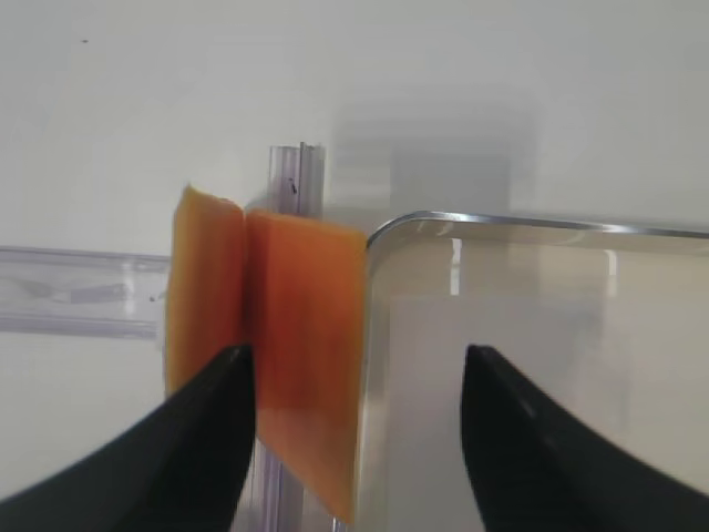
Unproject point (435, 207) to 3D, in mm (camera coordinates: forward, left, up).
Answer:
(230, -34, 14)

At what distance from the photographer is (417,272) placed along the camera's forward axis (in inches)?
9.30

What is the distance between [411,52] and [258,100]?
6.7 centimetres

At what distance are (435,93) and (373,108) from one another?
2.7 cm

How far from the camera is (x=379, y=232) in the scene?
0.227m

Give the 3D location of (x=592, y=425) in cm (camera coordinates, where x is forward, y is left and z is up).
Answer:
(24.1, -10.4, -8.1)

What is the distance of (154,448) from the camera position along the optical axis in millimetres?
77

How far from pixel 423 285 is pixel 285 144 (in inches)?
3.33

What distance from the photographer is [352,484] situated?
0.506ft

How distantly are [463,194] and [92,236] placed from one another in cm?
15.7

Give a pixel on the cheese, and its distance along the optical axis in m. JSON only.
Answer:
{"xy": [299, 344], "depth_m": 0.172}

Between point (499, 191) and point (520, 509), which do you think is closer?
point (520, 509)

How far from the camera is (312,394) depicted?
165 mm

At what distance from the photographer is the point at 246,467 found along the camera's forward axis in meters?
0.111

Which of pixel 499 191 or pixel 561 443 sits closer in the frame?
pixel 561 443

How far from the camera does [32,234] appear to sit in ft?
0.747

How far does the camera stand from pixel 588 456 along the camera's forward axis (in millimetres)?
75

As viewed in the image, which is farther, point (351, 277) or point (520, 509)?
point (351, 277)
